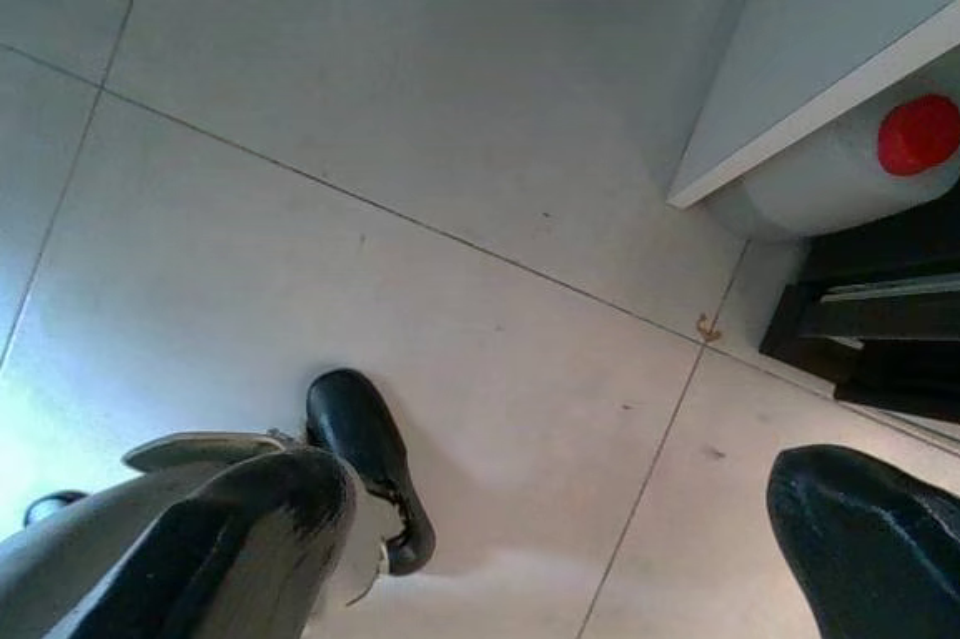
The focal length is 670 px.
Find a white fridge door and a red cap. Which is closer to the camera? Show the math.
White fridge door: at (832, 85), depth ≈ 34.6 cm
Red cap: at (919, 135), depth ≈ 38.7 cm
Comparison: 34.6 < 38.7
Answer: white fridge door
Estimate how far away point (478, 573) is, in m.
0.65
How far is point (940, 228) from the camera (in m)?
0.44
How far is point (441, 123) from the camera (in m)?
0.59
